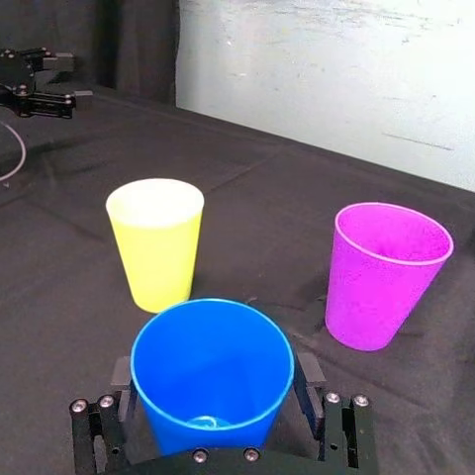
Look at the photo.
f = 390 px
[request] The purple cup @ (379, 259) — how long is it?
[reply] 3.6in
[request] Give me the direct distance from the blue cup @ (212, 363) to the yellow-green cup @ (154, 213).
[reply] 5.0in
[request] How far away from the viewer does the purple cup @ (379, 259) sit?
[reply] 8.1in
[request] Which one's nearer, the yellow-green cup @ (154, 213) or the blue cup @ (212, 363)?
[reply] The blue cup
